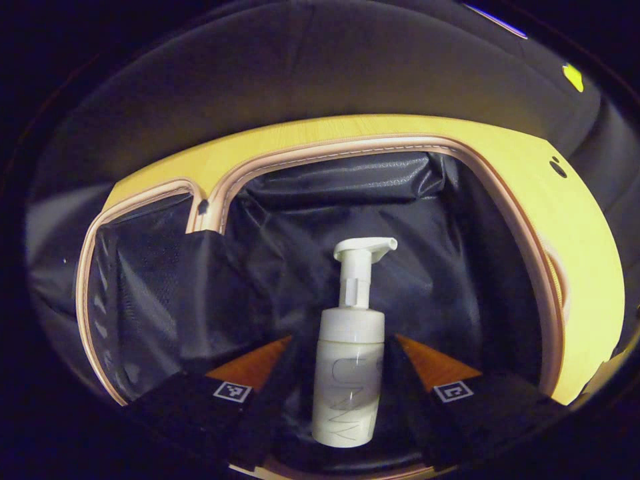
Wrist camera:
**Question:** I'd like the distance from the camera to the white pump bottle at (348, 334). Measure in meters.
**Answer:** About 0.108 meters

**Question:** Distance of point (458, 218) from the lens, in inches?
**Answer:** About 6.9 inches

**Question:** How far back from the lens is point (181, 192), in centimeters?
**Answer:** About 18.9 centimeters

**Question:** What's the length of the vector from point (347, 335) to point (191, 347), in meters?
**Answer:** About 0.102 meters

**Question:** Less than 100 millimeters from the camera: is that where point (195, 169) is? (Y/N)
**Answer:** N

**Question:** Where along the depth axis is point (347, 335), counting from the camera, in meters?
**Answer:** About 0.107 meters

